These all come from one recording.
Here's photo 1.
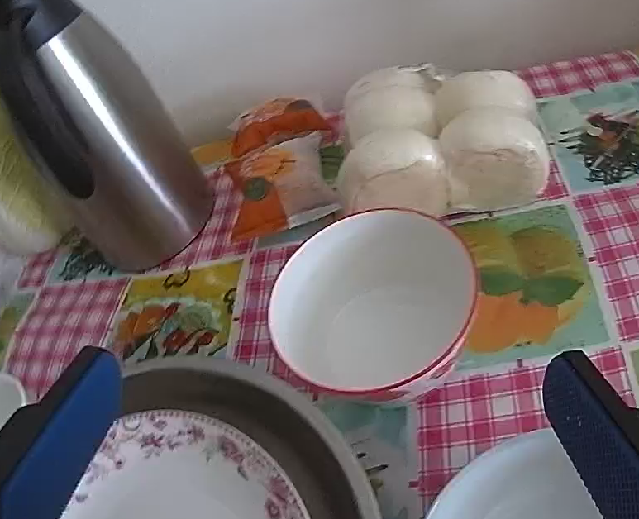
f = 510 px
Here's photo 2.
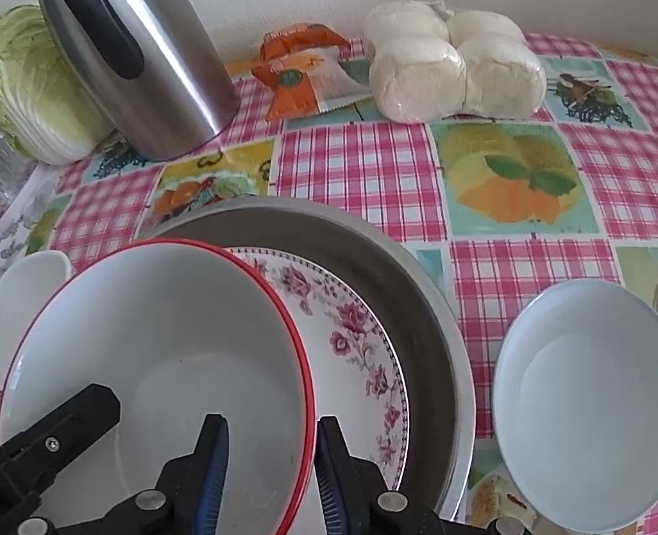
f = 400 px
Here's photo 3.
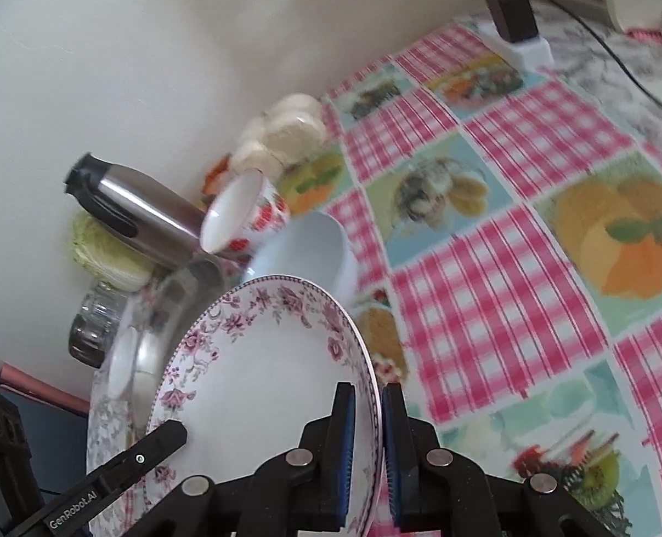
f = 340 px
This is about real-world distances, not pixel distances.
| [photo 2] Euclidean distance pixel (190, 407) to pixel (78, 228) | 11.3 in |
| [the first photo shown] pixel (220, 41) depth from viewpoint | 18.9 in |
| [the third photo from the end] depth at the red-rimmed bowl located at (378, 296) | 12.6 in |
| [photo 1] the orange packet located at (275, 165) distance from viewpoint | 15.5 in |
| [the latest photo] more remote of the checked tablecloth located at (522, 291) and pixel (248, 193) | Pixel (248, 193) |
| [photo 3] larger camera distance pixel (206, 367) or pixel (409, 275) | Pixel (409, 275) |
